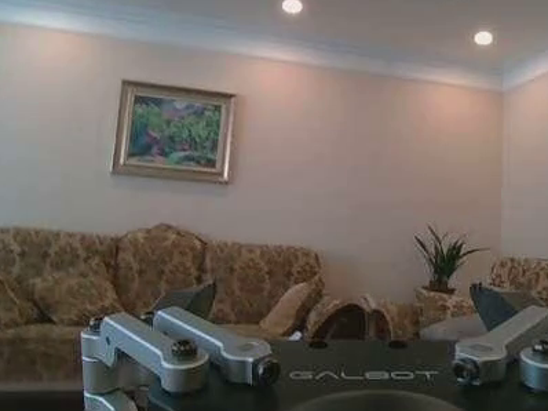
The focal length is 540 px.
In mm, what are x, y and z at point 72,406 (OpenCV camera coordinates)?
(-543, 542, 1539)

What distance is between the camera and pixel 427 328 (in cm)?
234.8

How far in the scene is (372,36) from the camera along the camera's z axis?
12.210 feet

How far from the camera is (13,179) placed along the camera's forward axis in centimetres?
343.1

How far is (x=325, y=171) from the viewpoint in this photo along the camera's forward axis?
12.495 feet

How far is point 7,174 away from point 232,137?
4.598 feet

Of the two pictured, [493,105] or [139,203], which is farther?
[493,105]

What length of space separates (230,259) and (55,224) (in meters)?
1.114

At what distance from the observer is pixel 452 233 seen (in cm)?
395.5

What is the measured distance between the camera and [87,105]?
11.611 feet

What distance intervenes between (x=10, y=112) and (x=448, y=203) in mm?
3049

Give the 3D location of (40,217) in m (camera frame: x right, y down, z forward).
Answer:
(-1.432, 0.067, 3.449)

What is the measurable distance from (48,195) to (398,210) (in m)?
2.347

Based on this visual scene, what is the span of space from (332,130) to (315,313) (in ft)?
4.856

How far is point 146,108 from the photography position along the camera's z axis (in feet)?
11.817

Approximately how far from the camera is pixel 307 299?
9.696 feet

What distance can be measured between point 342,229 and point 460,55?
1619mm

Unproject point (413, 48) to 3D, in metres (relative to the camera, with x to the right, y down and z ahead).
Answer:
(1.048, -1.171, 3.894)

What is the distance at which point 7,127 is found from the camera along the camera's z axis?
11.303 ft

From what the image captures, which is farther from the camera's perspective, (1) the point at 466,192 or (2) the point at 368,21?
(1) the point at 466,192

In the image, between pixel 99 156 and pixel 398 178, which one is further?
pixel 398 178
